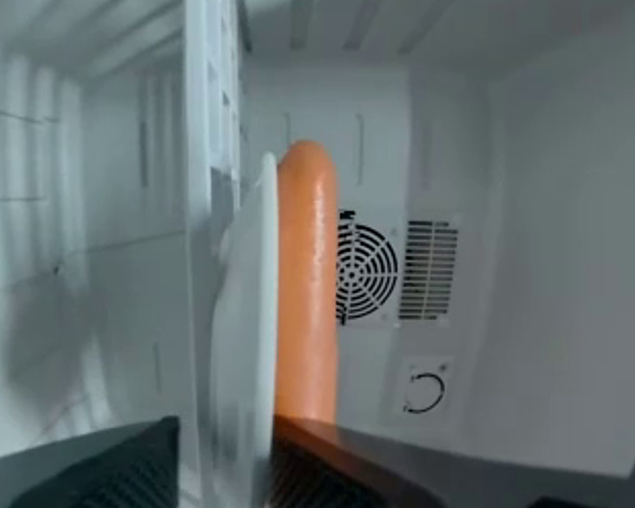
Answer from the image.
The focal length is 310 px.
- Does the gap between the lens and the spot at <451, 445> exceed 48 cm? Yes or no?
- No.
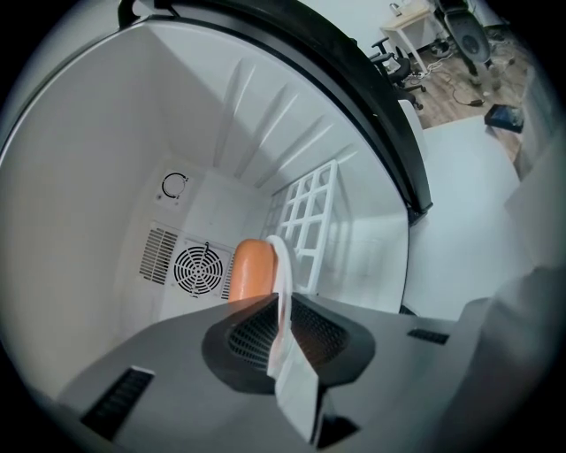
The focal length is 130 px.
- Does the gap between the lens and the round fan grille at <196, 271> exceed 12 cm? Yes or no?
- Yes.
